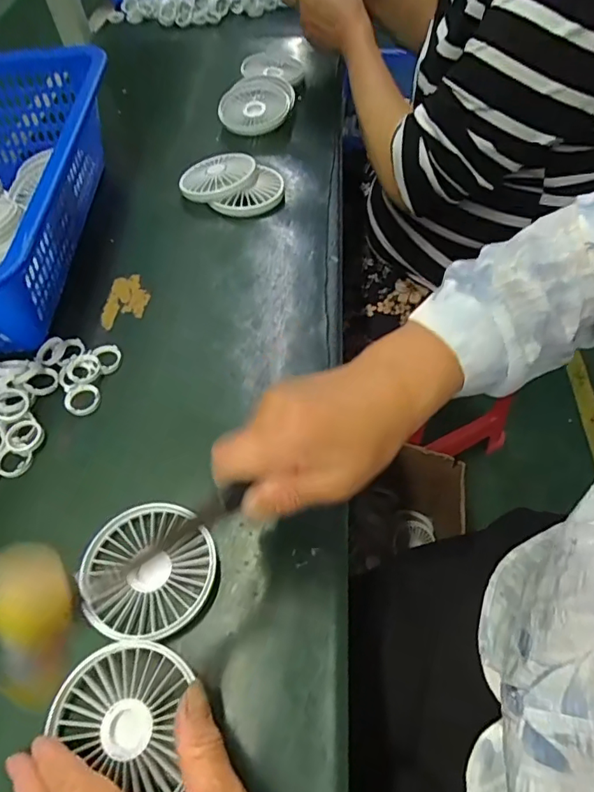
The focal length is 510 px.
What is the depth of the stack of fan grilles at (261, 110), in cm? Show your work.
Edges: (218, 105), (294, 105)
Physical span ≈ 9.1 cm
Span in pixels = 294 - 218 = 76 px
Depth = focal length · physical span / span in pixels = 510 · 9.1 / 76 = 61.1 cm
